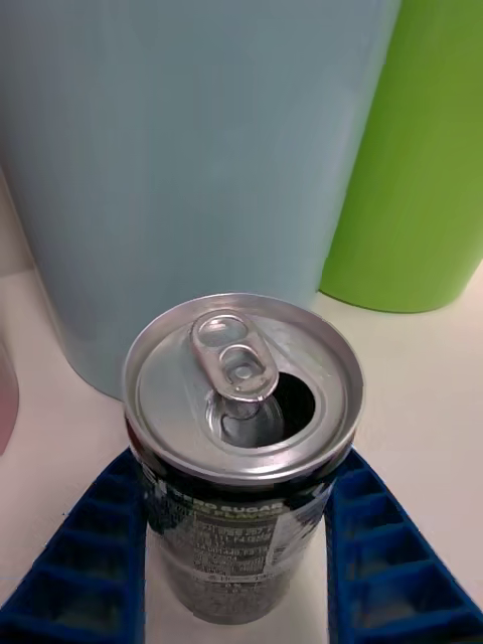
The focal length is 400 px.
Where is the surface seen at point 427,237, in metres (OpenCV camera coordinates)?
(0.109, -0.050, 0.228)

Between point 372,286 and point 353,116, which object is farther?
point 372,286

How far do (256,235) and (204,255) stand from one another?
19 millimetres

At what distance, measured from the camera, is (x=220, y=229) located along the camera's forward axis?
0.440ft

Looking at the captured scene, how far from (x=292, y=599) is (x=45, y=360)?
16.9 cm

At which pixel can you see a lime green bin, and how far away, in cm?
(422, 151), 19.6 cm

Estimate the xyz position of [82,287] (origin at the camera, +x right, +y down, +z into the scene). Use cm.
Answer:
(-6.3, -1.5, 15.7)

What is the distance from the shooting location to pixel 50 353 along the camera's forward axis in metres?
0.224

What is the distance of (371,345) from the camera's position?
0.249 m

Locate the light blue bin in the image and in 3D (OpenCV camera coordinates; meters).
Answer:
(202,151), at (-0.011, -0.050, 0.115)

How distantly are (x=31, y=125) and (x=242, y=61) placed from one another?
0.065 meters

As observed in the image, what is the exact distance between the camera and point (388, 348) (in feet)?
0.811

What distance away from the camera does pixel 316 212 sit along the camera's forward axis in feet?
0.500

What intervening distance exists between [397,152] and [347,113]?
0.271ft

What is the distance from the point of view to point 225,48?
0.098 metres

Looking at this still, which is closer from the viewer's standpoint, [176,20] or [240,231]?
[176,20]

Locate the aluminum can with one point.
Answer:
(242, 383)

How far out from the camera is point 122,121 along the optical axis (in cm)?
10.8

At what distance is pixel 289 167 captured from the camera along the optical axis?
0.128 m

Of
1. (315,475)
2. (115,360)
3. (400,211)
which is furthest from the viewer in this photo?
(400,211)
